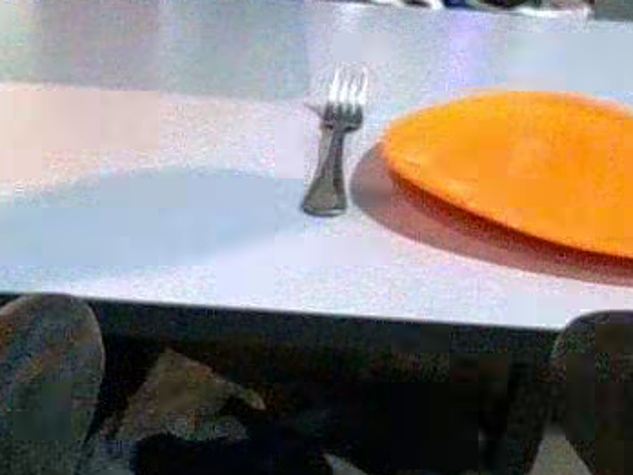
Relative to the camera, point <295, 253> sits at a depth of 30.7 centimetres.
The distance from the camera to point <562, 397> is 9.9 centimetres.
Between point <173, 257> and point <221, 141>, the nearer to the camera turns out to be point <173, 257>.
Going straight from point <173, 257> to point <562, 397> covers 21.5 centimetres.
